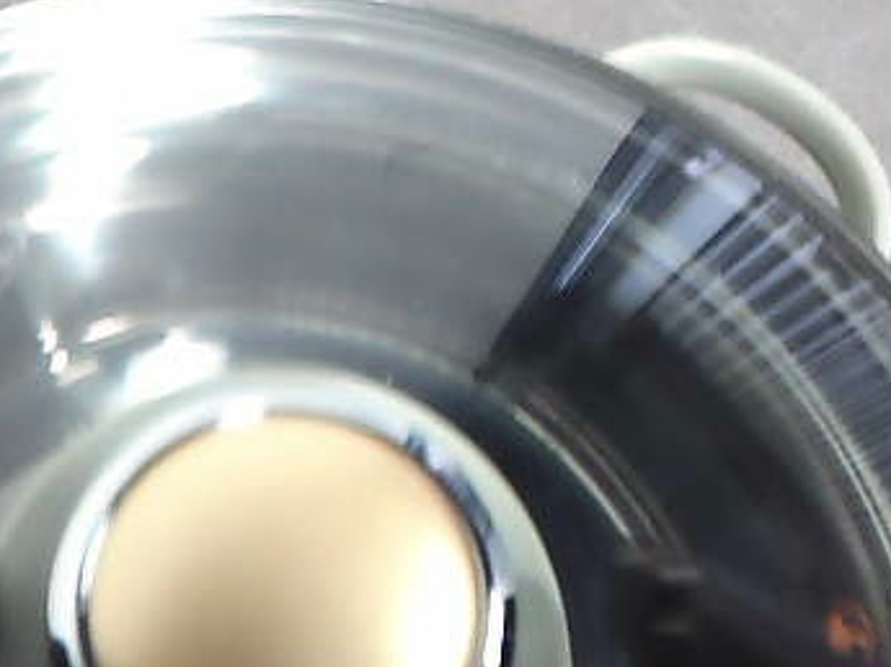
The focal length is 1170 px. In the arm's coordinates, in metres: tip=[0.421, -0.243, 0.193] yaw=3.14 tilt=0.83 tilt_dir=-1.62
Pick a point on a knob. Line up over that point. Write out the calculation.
Knob: at (285, 614)
Where the gripper would land: (302, 579)
Error right in the image ≈ -0.002 m
Error up in the image ≈ -0.007 m
Image right, in the arm's axes = (cos(yaw), sin(yaw)) = (cos(3.14), sin(3.14)) = (-1.000, 0.002)
Image up, in the arm's axes = (-sin(yaw), cos(yaw)) = (-0.002, -1.000)
Move = error right * image right + error up * image up = -0.002 * (-1.000, 0.002) + (-0.007) * (-0.002, -1.000) = (0.002, 0.007) m
Goal = tip + move = (0.421, -0.243) + (0.002, 0.007) = (0.423, -0.236) m
Distance to move = sqrt(0.002^2 + 0.007^2) = 0.007 m
Already lined up (within 0.02 m)? 0.007 < 0.02, so yes
